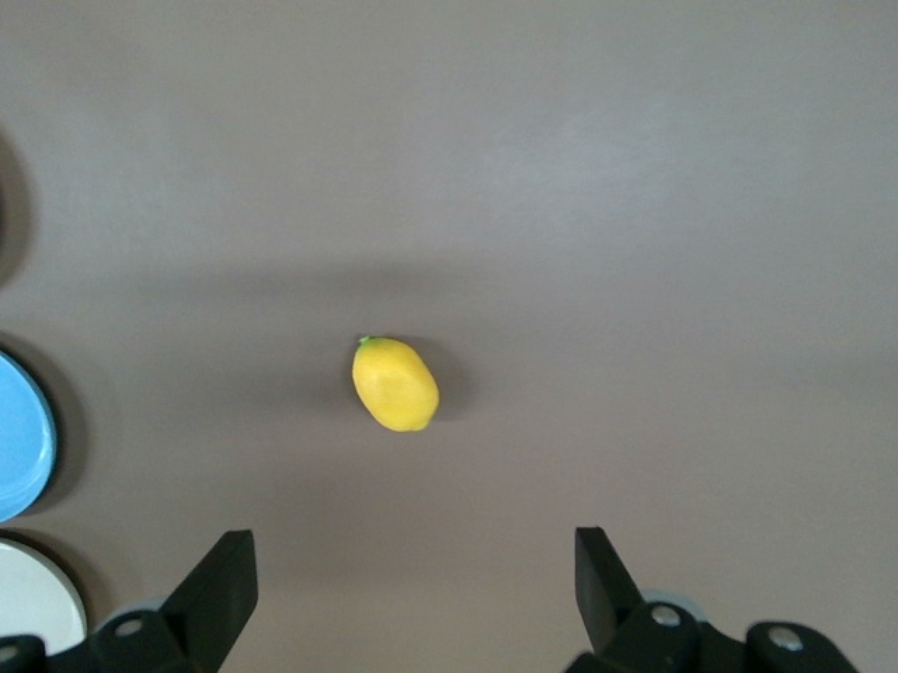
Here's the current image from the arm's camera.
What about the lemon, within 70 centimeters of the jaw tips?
Yes.
